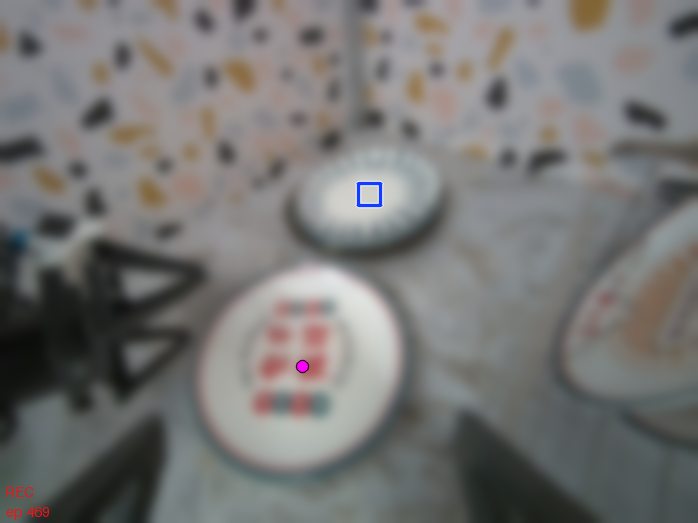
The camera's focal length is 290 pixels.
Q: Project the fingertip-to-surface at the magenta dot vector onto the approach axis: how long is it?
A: 14.0 cm.
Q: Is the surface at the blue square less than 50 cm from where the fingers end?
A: Yes.
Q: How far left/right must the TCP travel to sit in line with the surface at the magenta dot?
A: Left 0.5 cm.
